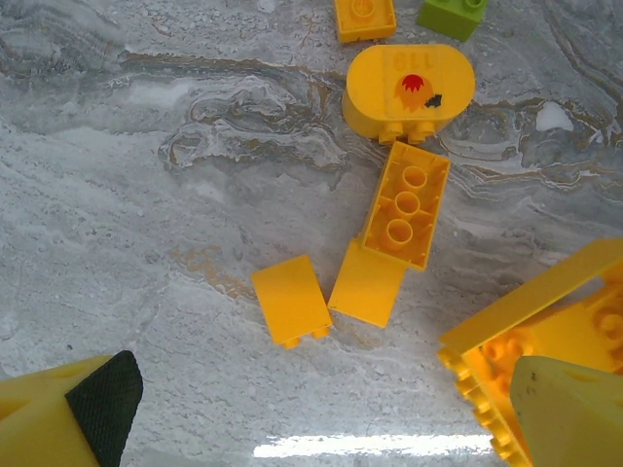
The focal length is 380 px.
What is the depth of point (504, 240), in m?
0.213
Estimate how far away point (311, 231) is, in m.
0.212
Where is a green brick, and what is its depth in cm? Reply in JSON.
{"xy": [455, 18], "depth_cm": 20.9}
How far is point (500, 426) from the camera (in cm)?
17.2
